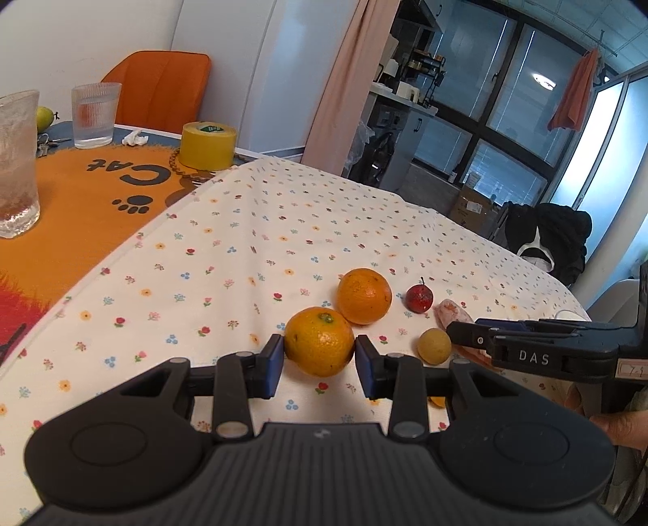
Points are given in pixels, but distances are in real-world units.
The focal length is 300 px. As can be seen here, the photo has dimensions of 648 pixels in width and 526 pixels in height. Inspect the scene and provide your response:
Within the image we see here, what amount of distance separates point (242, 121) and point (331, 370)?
0.87m

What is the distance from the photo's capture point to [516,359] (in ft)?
0.49

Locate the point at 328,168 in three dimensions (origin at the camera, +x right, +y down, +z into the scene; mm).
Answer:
(31, -429, 1222)

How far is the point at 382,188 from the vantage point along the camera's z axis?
2.30 m

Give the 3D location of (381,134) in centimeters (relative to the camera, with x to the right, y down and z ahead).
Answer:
(35.7, -80.3, 162.0)

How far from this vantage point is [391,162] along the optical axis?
6.923 ft

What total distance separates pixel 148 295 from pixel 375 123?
1586 millimetres

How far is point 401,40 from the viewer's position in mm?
2068

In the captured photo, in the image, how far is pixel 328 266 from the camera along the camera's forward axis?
10.63 inches

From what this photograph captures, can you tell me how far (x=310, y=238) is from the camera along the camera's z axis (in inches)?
11.86

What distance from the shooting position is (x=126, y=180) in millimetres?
293

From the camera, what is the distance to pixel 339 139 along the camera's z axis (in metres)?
1.16

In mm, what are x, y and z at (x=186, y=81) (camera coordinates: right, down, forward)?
(-413, -582, 727)

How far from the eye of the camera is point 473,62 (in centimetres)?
199.9

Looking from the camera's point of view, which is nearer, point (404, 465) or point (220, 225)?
point (404, 465)

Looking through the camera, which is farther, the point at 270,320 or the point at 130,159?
the point at 130,159

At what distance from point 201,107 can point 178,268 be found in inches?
34.83

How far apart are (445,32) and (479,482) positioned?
127.29 inches

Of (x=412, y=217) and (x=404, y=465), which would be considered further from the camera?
(x=412, y=217)

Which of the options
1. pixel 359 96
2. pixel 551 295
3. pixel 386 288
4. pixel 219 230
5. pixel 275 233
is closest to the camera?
pixel 386 288

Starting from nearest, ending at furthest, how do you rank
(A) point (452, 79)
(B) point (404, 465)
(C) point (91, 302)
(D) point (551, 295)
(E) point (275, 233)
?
(B) point (404, 465), (C) point (91, 302), (E) point (275, 233), (D) point (551, 295), (A) point (452, 79)

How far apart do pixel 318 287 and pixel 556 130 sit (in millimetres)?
2854
